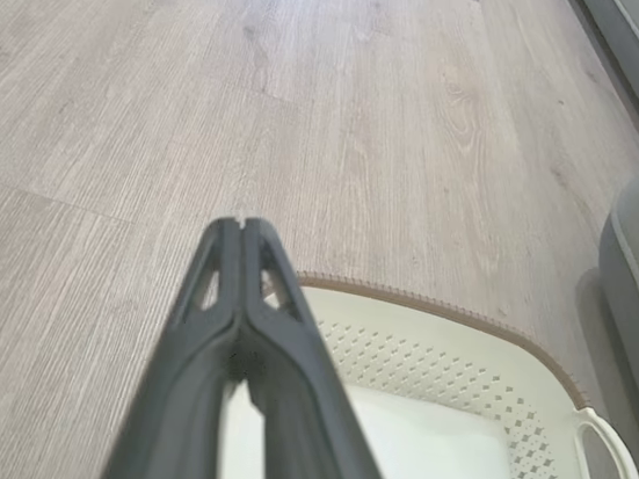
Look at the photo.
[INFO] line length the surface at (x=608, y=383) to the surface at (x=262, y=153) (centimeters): 51.2
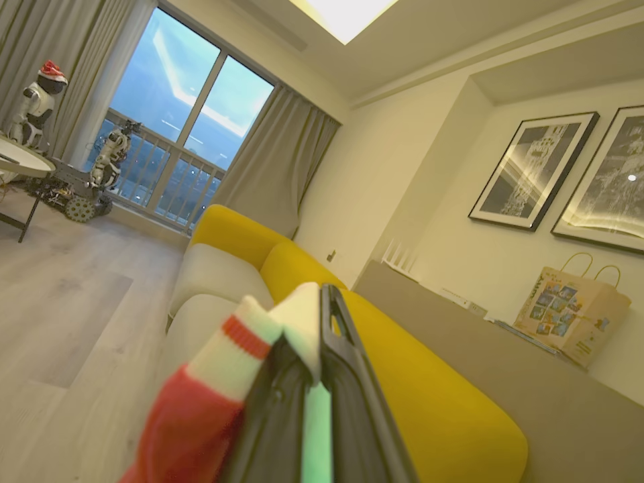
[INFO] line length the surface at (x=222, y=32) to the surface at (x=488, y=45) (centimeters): 257.2
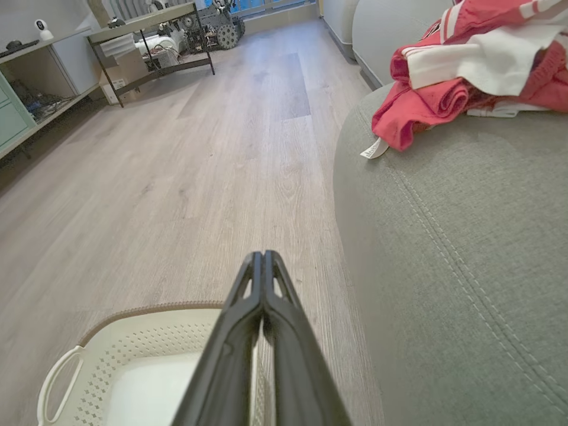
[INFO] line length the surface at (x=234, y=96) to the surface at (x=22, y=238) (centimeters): 127.1
